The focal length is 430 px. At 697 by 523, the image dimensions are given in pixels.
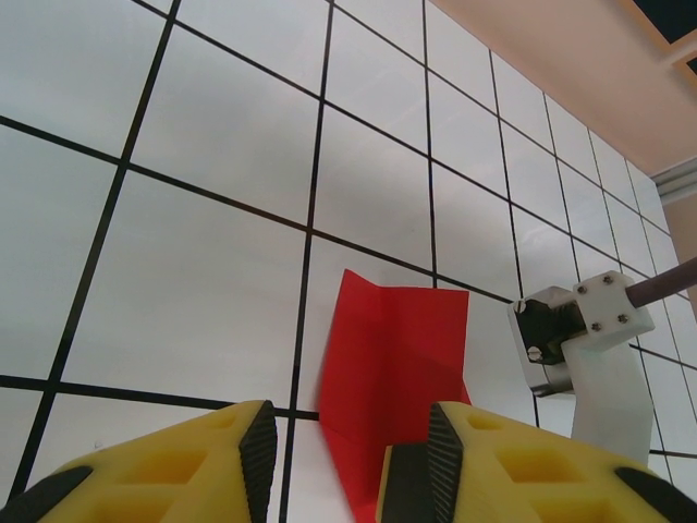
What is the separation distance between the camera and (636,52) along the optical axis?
1.638 feet

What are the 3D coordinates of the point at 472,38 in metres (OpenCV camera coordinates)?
(0.133, -0.239, 0.453)

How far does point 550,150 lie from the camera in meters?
0.477

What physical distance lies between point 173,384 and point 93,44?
0.168 meters

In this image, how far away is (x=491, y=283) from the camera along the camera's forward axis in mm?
333

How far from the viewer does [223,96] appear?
243mm

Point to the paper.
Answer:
(392,360)

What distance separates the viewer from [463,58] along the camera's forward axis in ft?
1.400

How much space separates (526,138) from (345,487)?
39.0 cm

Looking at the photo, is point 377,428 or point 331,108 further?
point 331,108

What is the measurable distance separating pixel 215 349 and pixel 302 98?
0.560ft

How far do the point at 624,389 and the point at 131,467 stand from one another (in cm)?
17.7

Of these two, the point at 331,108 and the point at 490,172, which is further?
the point at 490,172

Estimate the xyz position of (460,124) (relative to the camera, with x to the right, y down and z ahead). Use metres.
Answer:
(0.101, -0.124, 0.382)

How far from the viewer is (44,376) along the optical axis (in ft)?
0.511

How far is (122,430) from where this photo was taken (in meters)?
0.164

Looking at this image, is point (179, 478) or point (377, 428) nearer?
point (179, 478)

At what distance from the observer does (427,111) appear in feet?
1.173
